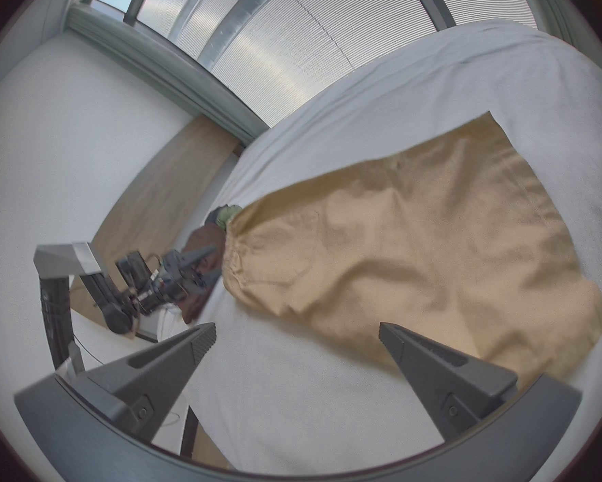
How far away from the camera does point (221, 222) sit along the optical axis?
0.56 meters

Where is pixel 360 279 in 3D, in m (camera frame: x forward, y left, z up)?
(0.158, -0.055, -0.035)

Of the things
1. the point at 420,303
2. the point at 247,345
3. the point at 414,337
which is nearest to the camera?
the point at 414,337

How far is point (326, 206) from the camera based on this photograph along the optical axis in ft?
0.82

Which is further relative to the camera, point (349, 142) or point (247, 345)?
point (349, 142)

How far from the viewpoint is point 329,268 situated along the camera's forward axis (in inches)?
7.66

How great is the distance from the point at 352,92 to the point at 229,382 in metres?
0.85

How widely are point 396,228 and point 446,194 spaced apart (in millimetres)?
68

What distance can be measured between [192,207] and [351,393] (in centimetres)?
112.9

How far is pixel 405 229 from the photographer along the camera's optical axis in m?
0.17

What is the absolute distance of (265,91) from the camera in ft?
3.25

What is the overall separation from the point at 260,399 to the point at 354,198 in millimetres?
298

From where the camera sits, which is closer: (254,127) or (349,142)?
(349,142)

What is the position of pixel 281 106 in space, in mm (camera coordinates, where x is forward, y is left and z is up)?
(1080, 133, 970)

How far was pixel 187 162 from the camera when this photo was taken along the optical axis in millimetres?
965

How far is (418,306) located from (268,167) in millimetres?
614

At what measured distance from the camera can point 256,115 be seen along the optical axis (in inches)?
45.03

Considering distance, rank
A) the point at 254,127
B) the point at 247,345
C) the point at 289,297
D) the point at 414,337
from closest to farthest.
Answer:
the point at 414,337, the point at 289,297, the point at 247,345, the point at 254,127

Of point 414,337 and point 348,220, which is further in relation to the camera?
point 348,220

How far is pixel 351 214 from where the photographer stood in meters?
0.22

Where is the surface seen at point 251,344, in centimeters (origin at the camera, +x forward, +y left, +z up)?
(25.0, 7.7, -16.3)

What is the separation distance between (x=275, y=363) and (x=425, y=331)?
18.1 cm

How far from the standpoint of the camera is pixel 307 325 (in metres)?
0.18
